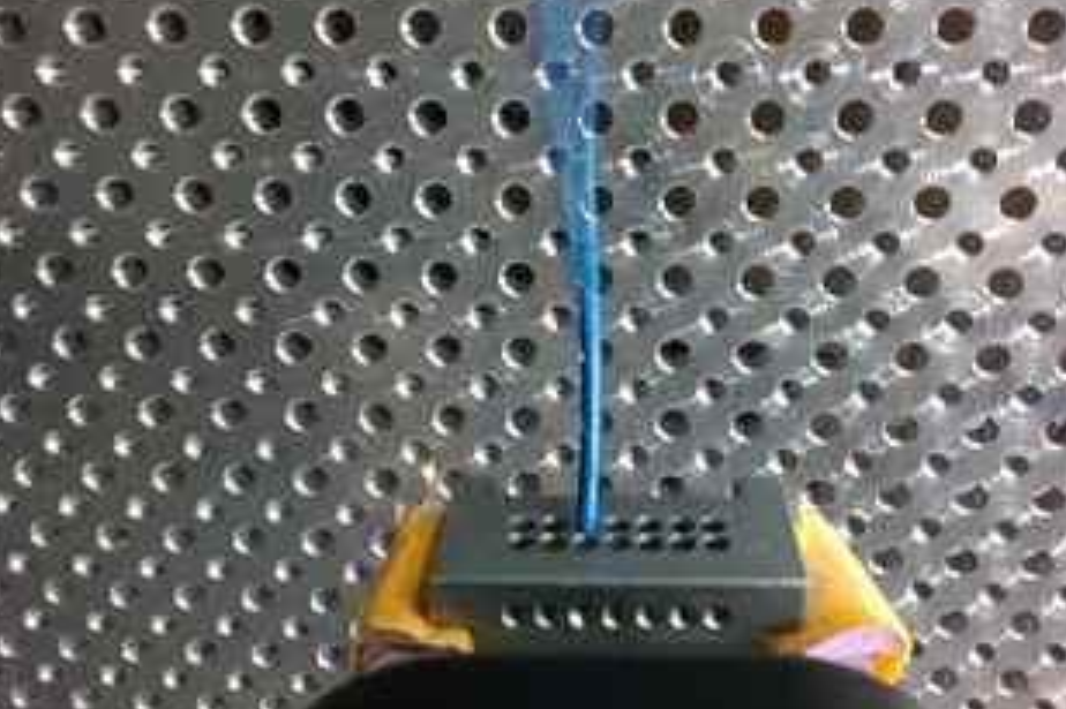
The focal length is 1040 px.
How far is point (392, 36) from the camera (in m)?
0.24
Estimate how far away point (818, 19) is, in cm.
23.5
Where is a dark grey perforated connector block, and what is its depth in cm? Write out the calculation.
Position in the image: (687, 579)
Edges: (434, 567), (804, 567)
Size in pixels = 804 − 434 = 370 px
True size ≈ 3.9 cm
Depth = focal length × true size ÷ size in pixels = 1040 × 3.9 ÷ 370 = 11.0 cm
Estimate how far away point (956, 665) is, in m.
0.30
